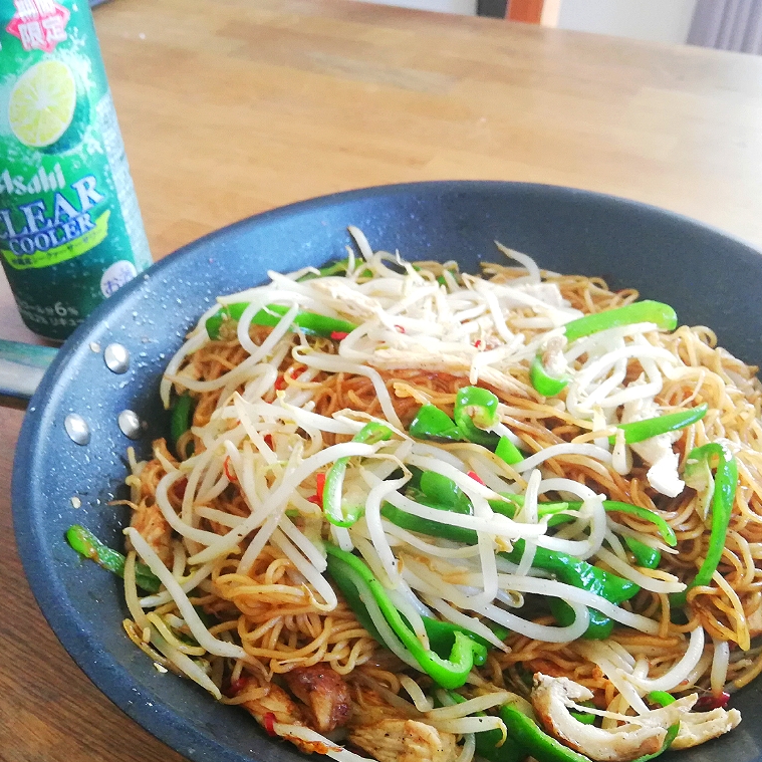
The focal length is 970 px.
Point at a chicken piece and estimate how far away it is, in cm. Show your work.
Position in the image: (597, 737)
Opposite edges: (530, 701), (665, 737)
Apparent size = √((665 - 530)² + (737 - 701)²) = 140 px
Physical size ≈ 4.0 cm
Depth = focal length × physical size / apparent size = 970 × 4.0 / 140 = 27.7 cm
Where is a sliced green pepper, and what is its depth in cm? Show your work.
Position in the image: (565, 754)
Opposite edges: (509, 734), (656, 756)
Apparent size = √((656 - 509)² + (756 - 734)²) = 149 px
Physical size ≈ 4.3 cm
Depth = focal length × physical size / apparent size = 970 × 4.3 / 149 = 28.0 cm
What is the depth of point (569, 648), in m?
0.318
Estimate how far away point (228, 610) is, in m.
0.329
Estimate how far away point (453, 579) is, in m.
0.312
